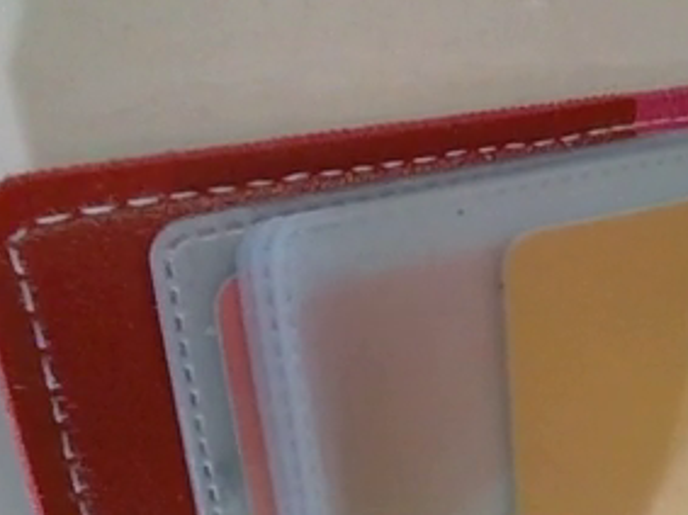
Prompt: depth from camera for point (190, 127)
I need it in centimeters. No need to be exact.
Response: 8 centimeters.

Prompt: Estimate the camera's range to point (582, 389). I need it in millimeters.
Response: 91 millimeters.

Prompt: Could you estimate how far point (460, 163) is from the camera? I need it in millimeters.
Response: 87 millimeters.

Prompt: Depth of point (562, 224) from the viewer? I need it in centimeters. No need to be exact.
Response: 9 centimeters.

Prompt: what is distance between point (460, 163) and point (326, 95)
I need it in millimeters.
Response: 13 millimeters.

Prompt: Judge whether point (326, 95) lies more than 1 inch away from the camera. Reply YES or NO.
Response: YES.

